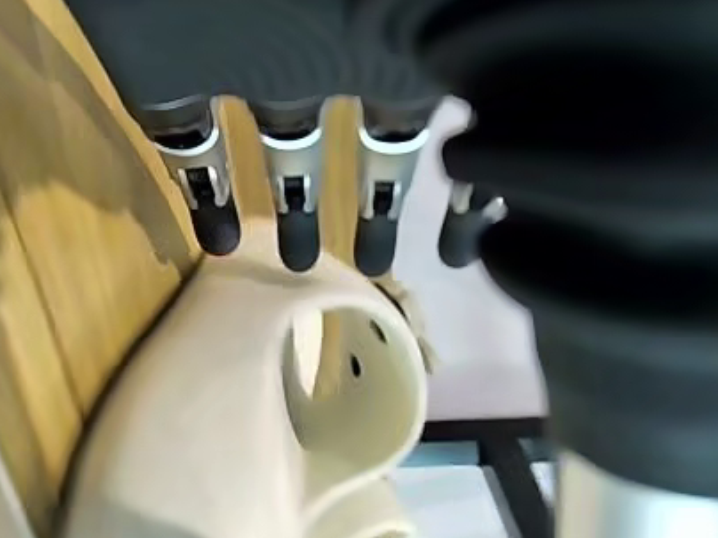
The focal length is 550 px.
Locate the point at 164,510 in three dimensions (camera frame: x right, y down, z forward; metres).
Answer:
(-0.042, 0.052, 0.116)

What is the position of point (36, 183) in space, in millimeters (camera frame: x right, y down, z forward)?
(-62, -16, 114)

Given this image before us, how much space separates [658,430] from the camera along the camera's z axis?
0.076 meters

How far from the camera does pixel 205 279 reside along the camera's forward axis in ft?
0.620

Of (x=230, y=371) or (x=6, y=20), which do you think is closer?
(x=6, y=20)

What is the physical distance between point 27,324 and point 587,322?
0.102m

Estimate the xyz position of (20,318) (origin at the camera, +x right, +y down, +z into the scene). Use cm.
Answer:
(-6.4, 1.0, 10.8)

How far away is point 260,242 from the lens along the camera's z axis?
217mm

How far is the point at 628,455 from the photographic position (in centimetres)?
8.4

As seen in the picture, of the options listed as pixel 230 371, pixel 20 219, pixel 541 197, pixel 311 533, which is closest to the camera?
pixel 541 197

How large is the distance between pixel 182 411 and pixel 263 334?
34 mm

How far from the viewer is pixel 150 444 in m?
0.124

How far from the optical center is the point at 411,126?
113mm

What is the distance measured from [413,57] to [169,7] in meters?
0.029

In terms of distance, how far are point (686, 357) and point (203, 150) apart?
0.333ft

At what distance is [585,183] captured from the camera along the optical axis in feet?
0.194

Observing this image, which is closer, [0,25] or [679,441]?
[679,441]

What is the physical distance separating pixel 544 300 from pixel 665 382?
0.72 inches

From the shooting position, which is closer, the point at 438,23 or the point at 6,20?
the point at 438,23

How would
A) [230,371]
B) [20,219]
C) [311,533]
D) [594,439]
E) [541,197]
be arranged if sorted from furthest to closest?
[311,533] > [230,371] > [20,219] > [594,439] > [541,197]

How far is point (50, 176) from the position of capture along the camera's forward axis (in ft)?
0.390

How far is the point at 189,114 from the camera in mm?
100

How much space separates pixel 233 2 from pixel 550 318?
0.054 m
